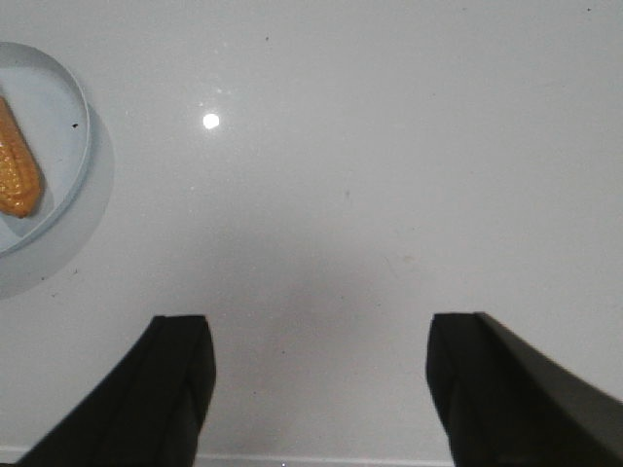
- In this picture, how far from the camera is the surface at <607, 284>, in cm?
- 32.3 centimetres.
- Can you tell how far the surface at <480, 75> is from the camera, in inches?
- 14.8 inches.
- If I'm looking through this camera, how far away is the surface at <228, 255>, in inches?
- 13.4 inches.
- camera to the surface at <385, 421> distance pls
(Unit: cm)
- 30.3 centimetres.
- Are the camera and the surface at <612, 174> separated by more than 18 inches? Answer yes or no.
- No.
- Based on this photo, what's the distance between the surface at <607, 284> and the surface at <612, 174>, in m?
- 0.081 metres.
